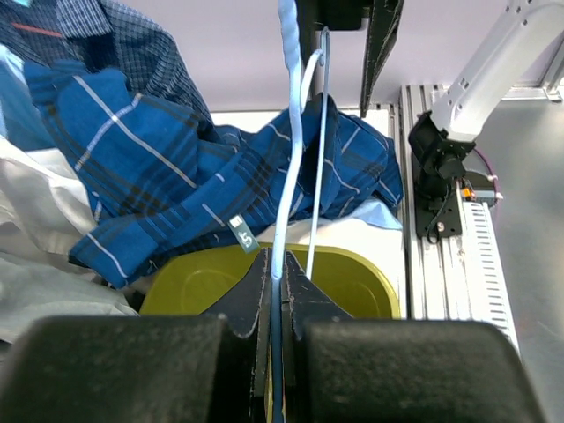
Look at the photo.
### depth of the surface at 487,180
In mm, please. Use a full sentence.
The distance between the camera and the surface at 487,180 comes out to 597 mm.

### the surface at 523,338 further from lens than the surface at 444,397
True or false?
True.

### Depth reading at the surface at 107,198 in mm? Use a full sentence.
The surface at 107,198 lies at roughly 287 mm from the camera.

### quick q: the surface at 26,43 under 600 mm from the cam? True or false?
True.

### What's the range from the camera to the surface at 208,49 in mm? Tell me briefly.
The depth of the surface at 208,49 is 798 mm.

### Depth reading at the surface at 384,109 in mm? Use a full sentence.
Looking through the camera, the surface at 384,109 is about 790 mm away.

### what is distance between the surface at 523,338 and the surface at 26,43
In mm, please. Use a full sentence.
The segment joining the surface at 523,338 and the surface at 26,43 has a length of 727 mm.

